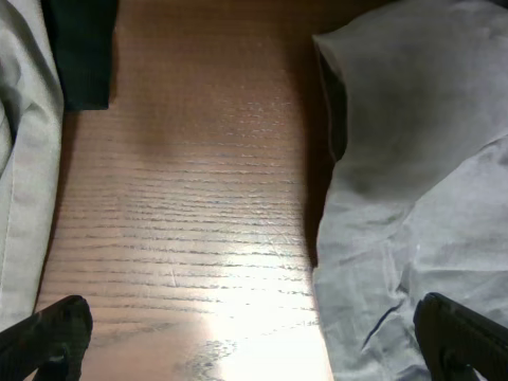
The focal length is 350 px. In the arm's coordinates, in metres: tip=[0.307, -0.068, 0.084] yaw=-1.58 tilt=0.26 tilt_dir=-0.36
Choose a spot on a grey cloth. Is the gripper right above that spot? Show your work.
Grey cloth: pixel (457, 218)
Where the gripper would land: (237, 215)
Offset right in the image ≈ 0.126 m
Offset up in the image ≈ -0.003 m
Image right, in the arm's axes = (cos(yaw), sin(yaw)) = (cos(-1.58), sin(-1.58)) = (-0.009, -1.000)
Image up, in the arm's axes = (-sin(yaw), cos(yaw)) = (1.000, -0.009)
Move = offset right · image right + offset up · image up = 0.126 · (-0.009, -1.000) + (-0.003) · (1.000, -0.009) = (-0.004, -0.126) m
Target = tip + move = (0.307, -0.068) + (-0.004, -0.126) = (0.303, -0.194) m
Length of the move = √((-0.004)² + (-0.126)²) = 0.126 m
Lined up (within 0.02 m)? 0.126 ≥ 0.02, so no
